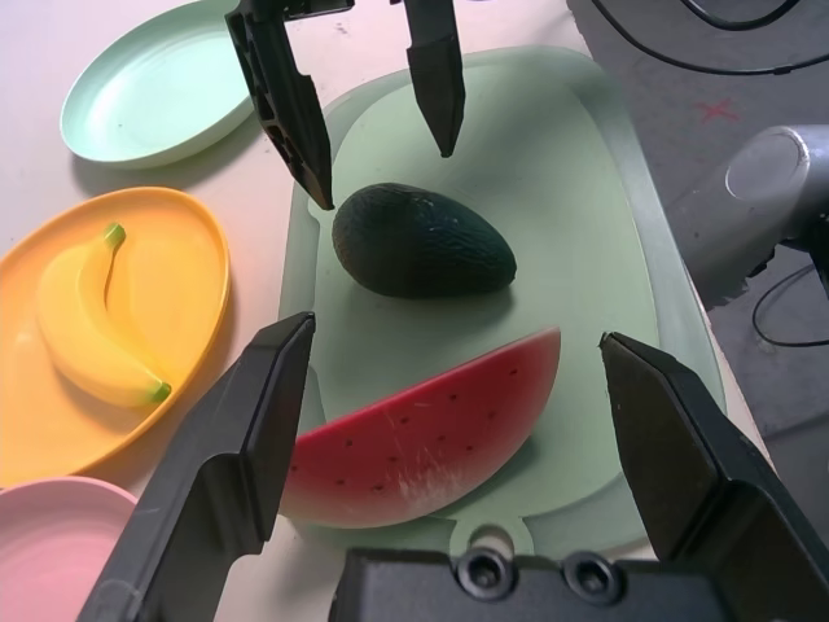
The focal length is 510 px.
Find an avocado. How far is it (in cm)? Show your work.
Position in the image: (422, 244)
Endpoints: (332, 227), (516, 264)
Span in the image = √((516 - 332)² + (264 - 227)²) = 188 px
True span ≈ 9.3 cm
Depth = focal length · true span / span in the image = 510 · 9.3 / 188 = 25.2 cm
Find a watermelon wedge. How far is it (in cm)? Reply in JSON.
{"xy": [422, 433], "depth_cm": 19.0}
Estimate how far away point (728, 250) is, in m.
0.45
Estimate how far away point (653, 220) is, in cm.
26.7
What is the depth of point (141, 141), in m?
0.41
